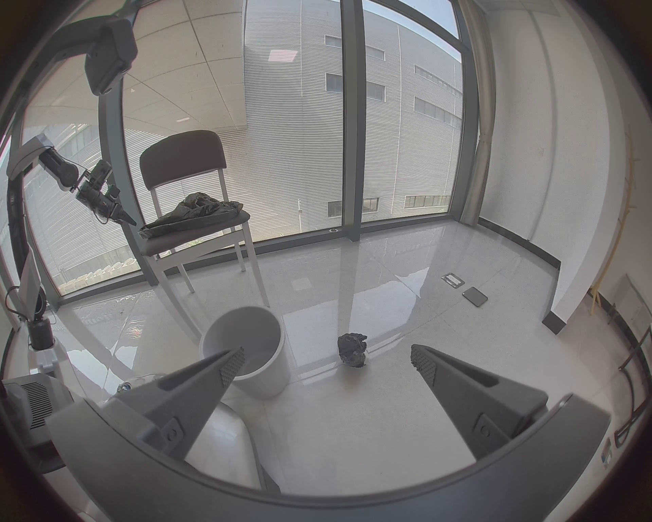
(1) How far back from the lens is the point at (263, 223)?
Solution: 117.7 cm
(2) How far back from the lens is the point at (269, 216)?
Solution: 117.1 cm
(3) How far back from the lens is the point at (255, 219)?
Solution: 114.5 cm
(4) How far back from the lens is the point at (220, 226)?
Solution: 50.5 cm
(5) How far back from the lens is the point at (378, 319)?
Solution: 71.8 cm
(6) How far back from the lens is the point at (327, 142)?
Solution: 104.3 cm
